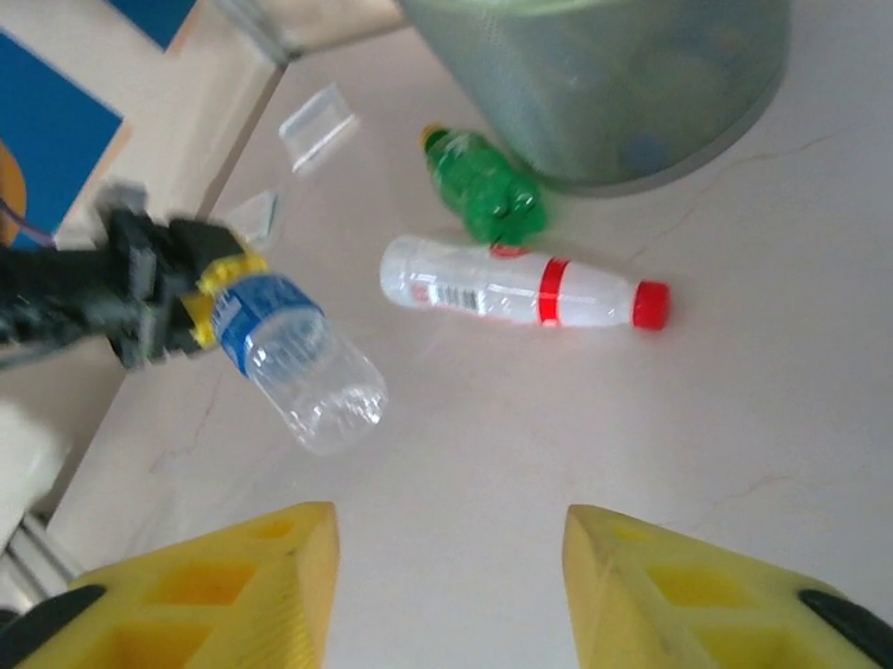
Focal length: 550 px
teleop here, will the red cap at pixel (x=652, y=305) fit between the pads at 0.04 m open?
yep

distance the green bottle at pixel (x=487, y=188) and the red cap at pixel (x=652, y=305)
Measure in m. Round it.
about 0.15 m

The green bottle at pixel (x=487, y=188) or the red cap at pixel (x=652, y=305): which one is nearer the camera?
the red cap

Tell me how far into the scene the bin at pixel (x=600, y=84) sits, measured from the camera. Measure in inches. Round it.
about 12 in

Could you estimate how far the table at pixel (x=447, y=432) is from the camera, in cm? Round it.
about 40 cm

